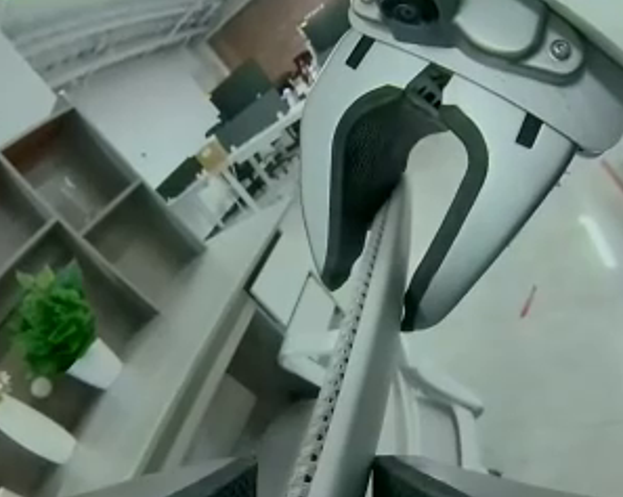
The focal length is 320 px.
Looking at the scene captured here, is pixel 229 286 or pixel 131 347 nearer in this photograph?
pixel 229 286

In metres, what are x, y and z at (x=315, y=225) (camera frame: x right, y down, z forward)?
(0.002, -0.010, 0.140)

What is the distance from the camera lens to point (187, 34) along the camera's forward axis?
15.113 ft

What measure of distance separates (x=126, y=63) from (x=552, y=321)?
552.5 centimetres

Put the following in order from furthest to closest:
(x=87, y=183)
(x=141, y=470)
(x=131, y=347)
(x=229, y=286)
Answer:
(x=87, y=183) → (x=131, y=347) → (x=229, y=286) → (x=141, y=470)

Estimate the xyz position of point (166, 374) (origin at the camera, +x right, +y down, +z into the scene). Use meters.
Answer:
(-0.255, 0.214, 0.493)

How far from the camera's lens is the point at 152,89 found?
14.003 ft

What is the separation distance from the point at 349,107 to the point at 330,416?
11.3 cm

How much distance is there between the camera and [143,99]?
4125 mm

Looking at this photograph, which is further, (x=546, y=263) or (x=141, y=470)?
(x=546, y=263)

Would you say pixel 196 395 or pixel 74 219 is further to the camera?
pixel 74 219

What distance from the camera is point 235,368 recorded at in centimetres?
91.5

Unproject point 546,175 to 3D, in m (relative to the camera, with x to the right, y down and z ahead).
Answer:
(0.077, -0.027, 0.093)

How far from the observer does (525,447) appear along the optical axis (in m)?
0.63

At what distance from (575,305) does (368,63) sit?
3.722ft

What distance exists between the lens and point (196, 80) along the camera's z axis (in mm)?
4924

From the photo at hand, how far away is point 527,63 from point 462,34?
0.076 feet

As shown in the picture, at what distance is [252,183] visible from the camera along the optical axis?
4.28 metres

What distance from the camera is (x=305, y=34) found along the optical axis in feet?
7.74

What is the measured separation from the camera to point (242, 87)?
9.103ft

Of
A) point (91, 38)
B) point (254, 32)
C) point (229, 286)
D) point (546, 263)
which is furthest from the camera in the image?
point (254, 32)

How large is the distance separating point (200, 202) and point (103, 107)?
1.82 meters

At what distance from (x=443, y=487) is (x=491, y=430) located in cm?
91.6
